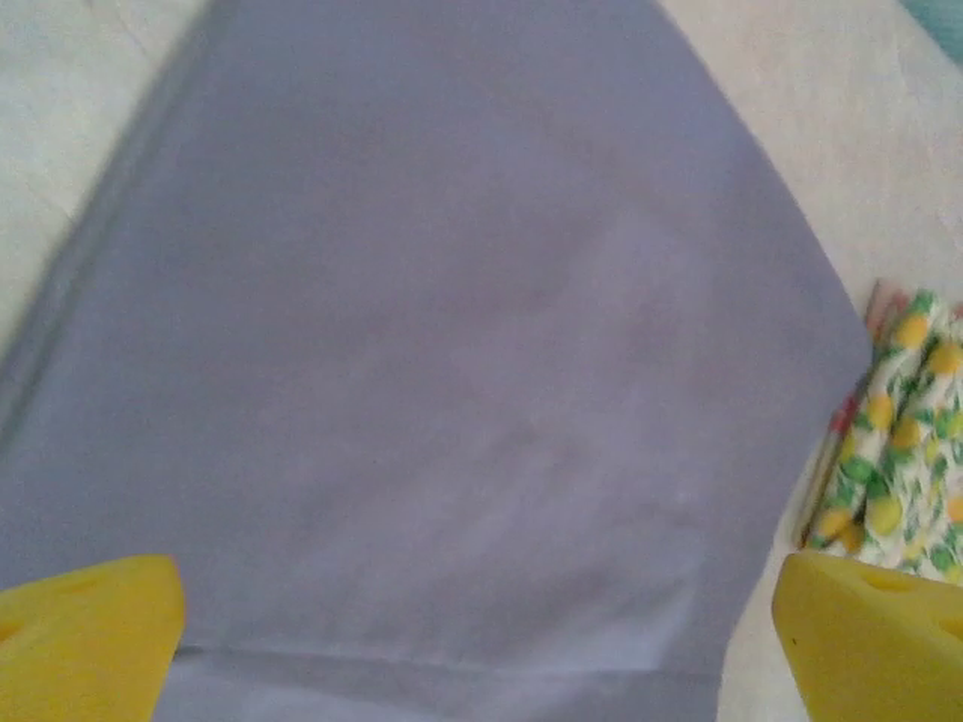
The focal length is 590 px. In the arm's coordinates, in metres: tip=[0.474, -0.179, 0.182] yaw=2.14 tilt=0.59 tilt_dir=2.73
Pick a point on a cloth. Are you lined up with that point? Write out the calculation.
Cloth: pixel (376, 367)
Where the gripper would land: (278, 406)
Gap right in the image ≈ 0.040 m
Gap up in the image ≈ 0.012 m
Image right, in the arm's axes = (cos(yaw), sin(yaw)) = (cos(2.14), sin(2.14)) = (-0.539, 0.842)
Image up, in the arm's axes = (-sin(yaw), cos(yaw)) = (-0.842, -0.539)
Move = gap right · image right + gap up · image up = 0.040 · (-0.539, 0.842) + 0.012 · (-0.842, -0.539) = (-0.032, 0.027) m
Target = tip + move = (0.474, -0.179) + (-0.032, 0.027) = (0.442, -0.152) m
Distance to move = √((-0.032)² + 0.027²) = 0.042 m
Lined up (within 0.02 m)? 0.042 ≥ 0.02, so no
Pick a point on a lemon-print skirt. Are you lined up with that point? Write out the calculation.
Lemon-print skirt: pixel (891, 507)
Where the gripper would land: (278, 406)
Gap right in the image ≈ 0.352 m
Gap up in the image ≈ -0.094 m
Image right, in the arm's axes = (cos(yaw), sin(yaw)) = (cos(2.14), sin(2.14)) = (-0.539, 0.842)
Image up, in the arm's axes = (-sin(yaw), cos(yaw)) = (-0.842, -0.539)
Move = gap right · image right + gap up · image up = 0.352 · (-0.539, 0.842) + (-0.094) · (-0.842, -0.539) = (-0.111, 0.347) m
Target = tip + move = (0.474, -0.179) + (-0.111, 0.347) = (0.363, 0.168) m
Distance to move = √((-0.111)² + 0.347²) = 0.364 m
Lined up (within 0.02 m)? 0.364 ≥ 0.02, so no
